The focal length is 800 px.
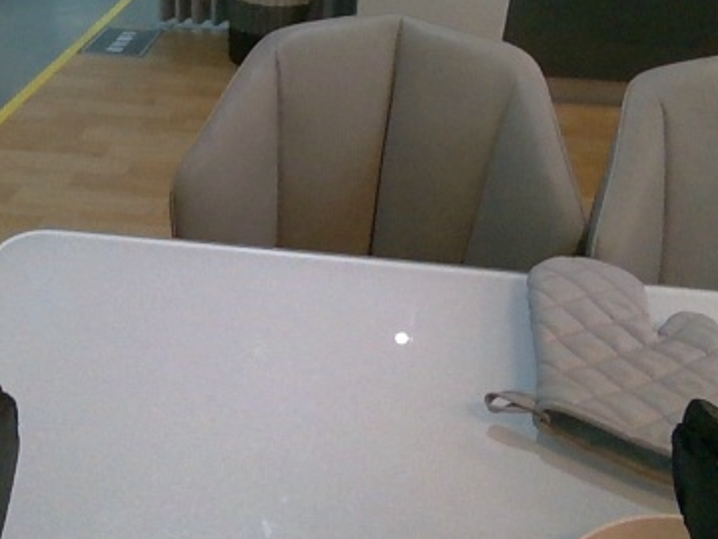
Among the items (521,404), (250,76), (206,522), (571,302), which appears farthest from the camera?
(250,76)

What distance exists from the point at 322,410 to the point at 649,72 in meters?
0.591

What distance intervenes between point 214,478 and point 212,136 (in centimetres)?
46.8

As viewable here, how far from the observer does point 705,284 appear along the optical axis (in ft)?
3.257

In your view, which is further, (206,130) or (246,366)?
(206,130)

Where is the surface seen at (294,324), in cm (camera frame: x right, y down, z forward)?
(-5.9, 4.9, 71.6)

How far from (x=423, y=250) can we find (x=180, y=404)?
476 millimetres

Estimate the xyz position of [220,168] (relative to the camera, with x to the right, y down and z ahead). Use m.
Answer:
(-0.162, -0.118, 0.917)

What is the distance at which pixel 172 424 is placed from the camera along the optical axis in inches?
23.34

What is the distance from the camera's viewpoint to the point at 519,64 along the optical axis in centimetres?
92.5

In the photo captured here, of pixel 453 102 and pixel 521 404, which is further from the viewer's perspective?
pixel 453 102

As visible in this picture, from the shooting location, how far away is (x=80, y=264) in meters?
0.768

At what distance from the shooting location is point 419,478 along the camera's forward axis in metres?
0.572

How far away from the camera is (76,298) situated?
718mm

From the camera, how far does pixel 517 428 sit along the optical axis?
24.59 inches

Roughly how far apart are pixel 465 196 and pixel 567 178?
0.395ft

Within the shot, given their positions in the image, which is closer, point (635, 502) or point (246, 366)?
point (635, 502)

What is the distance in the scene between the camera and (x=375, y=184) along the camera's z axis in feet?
3.257

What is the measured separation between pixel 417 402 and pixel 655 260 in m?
0.431

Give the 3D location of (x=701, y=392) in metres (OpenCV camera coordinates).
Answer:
(0.261, 0.094, 0.646)

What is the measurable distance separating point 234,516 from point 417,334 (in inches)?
10.07

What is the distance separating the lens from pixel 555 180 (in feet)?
2.993

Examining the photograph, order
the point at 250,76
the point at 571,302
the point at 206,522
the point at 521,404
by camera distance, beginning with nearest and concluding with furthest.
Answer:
the point at 206,522
the point at 521,404
the point at 571,302
the point at 250,76
